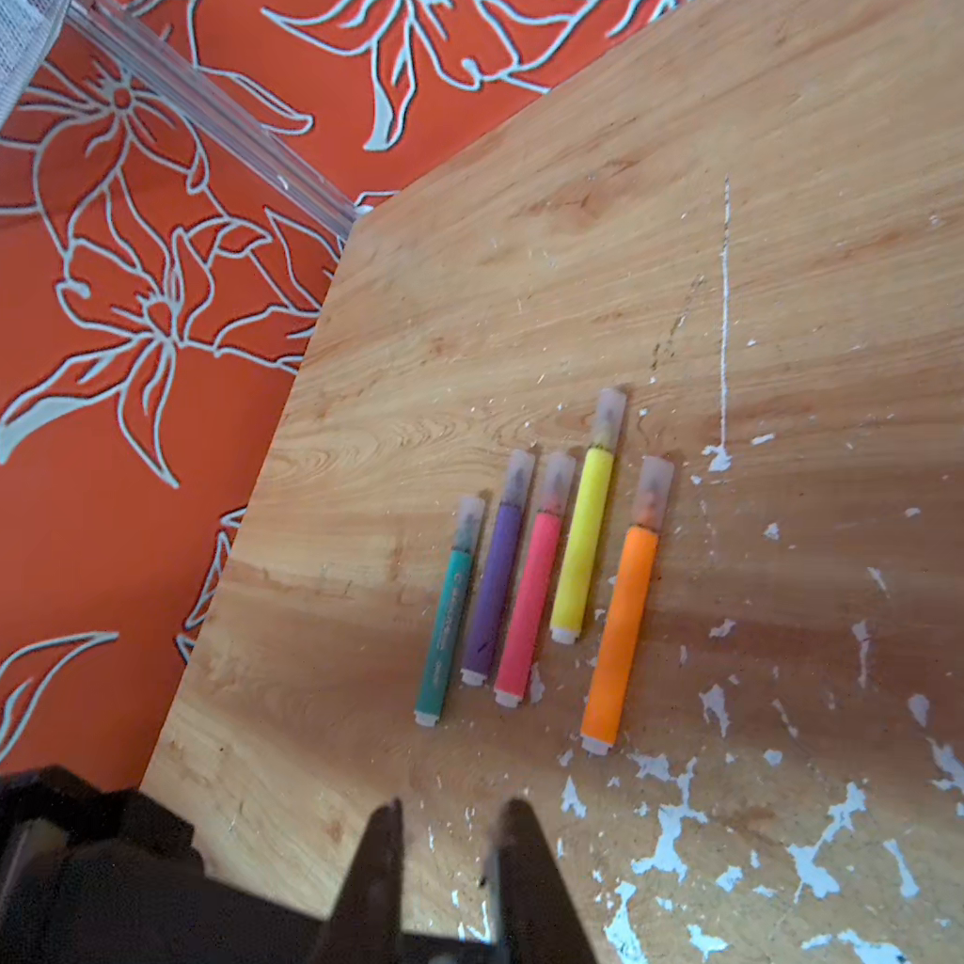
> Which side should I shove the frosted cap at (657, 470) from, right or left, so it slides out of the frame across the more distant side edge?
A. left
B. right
B
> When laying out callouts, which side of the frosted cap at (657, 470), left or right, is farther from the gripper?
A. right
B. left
A
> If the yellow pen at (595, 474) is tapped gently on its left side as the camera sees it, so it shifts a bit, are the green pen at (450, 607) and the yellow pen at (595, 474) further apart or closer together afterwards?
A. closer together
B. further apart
B
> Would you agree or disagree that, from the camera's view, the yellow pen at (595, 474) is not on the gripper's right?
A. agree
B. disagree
B
